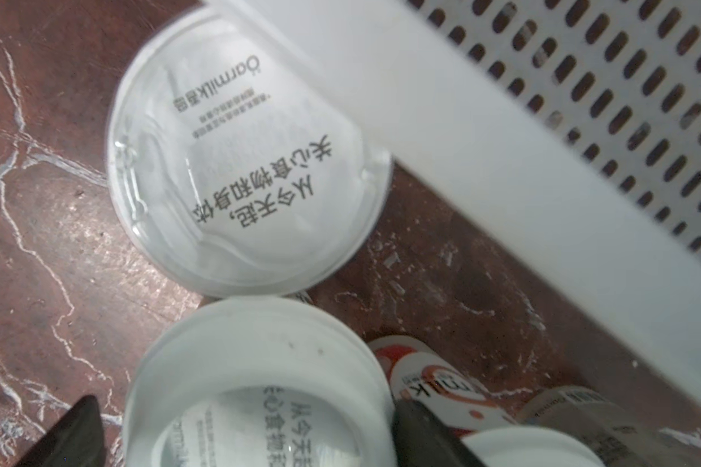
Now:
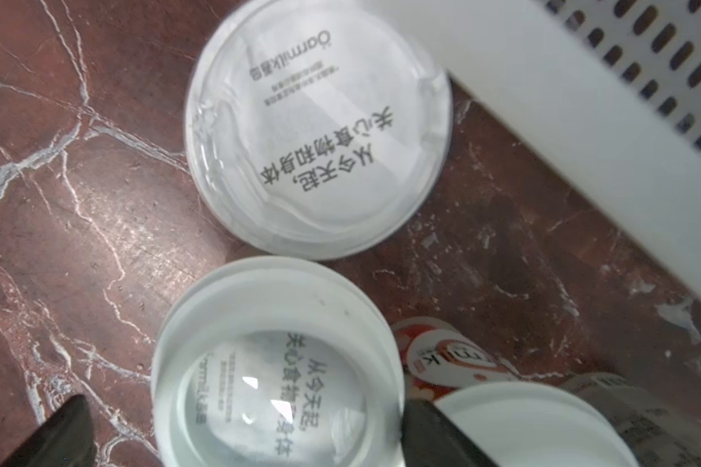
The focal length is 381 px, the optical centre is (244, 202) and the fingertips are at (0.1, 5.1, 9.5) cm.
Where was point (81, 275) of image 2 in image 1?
[27, 312]
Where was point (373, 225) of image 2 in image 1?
[320, 260]
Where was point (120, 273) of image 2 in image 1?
[69, 308]
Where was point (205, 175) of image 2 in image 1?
[132, 214]
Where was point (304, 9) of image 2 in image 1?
[229, 34]
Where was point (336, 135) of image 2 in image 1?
[273, 167]
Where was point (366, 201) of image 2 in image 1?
[310, 236]
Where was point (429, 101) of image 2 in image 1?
[365, 132]
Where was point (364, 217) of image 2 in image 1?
[309, 253]
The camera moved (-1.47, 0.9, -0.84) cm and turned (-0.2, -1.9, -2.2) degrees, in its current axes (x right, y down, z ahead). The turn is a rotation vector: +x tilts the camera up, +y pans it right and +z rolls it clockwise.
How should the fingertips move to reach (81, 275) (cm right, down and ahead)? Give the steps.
In image 1: (27, 312)
Lens distortion: small
Corrected for the turn = (27, 312) rotated by (0.2, 1.9, 2.2) degrees = (40, 301)
Shift in x = 40 - 81 = -41 px
Pixels from centre = 40 - 244 = -204 px
Depth = (focal length · move right - pixels from centre · move ahead) / shift = (381 · (-1.47) - (-204) · (-0.84)) / (-41) = (-560.07 - 171.36) / (-41) = -731.43 / (-41) = 17.8 cm
Right of the camera ≈ -7.6 cm
Down from the camera ≈ 3.2 cm
From the fingertips = (right, down, depth) - fingertips = (-7.6, 3.2, 17.8) - (0.1, 5.1, 9.5) = (-7.7, -1.9, 8.3) cm
Is that point where the fingertips would close? no
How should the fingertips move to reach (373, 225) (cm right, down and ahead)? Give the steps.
In image 1: (320, 260)
Lens distortion: small
Corrected for the turn = (320, 260) rotated by (0.2, 1.9, 2.2) degrees = (331, 262)
Shift in x = 331 - 373 = -42 px
Pixels from centre = 331 - 244 = 87 px
Depth = (focal length · move right - pixels from centre · move ahead) / shift = (381 · (-1.47) - 87 · (-0.84)) / (-42) = (-560.07 - (-73.08)) / (-42) = -486.99 / (-42) = 11.6 cm
Right of the camera = (x - centre x) · depth / focal length = (373 - 244) · 11.6 / 381 = 3.9 cm
Down from the camera = (y - centre y) · depth / focal length = (225 - 202) · 11.6 / 381 = 0.7 cm
From the fingertips = (right, down, depth) - fingertips = (3.9, 0.7, 11.6) - (0.1, 5.1, 9.5) = (3.8, -4.4, 2.1) cm
Is that point where the fingertips would close? no
